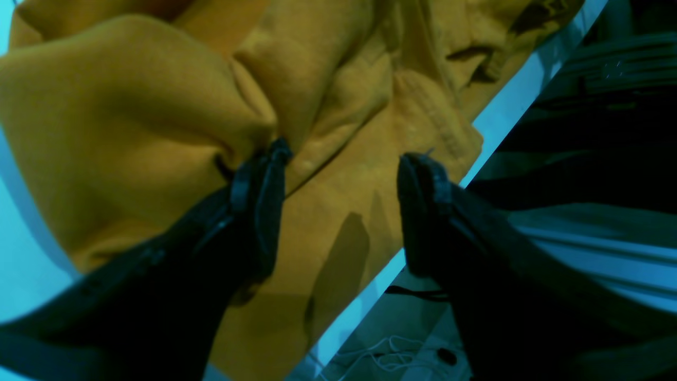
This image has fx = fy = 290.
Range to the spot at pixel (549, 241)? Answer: The spot at pixel (549, 241) sits about 27.0 cm away.
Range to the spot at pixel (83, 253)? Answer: The spot at pixel (83, 253) sits about 10.3 cm away.
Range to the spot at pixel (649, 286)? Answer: The spot at pixel (649, 286) sits about 20.4 cm away.
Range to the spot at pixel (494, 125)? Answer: The spot at pixel (494, 125) sits about 24.4 cm away.
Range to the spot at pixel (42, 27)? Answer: The spot at pixel (42, 27) sits about 9.3 cm away.
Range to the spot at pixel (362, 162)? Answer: The spot at pixel (362, 162) sits about 16.4 cm away.
